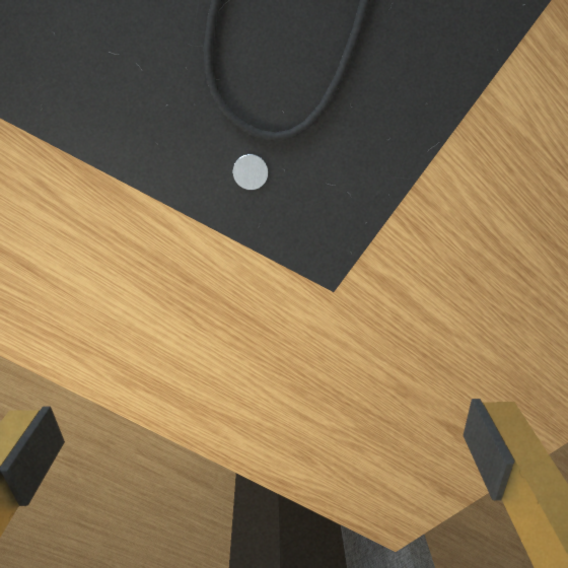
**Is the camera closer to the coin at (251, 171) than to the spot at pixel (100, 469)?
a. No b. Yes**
b

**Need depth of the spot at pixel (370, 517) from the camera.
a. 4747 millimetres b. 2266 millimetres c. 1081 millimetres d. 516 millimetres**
d

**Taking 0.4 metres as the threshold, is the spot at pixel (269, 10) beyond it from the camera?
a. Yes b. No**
b

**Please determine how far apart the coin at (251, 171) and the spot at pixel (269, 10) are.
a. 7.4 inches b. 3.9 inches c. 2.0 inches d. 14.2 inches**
b

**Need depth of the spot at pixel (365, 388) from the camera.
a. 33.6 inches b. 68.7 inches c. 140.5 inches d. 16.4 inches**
d

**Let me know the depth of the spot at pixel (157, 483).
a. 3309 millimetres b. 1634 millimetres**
b

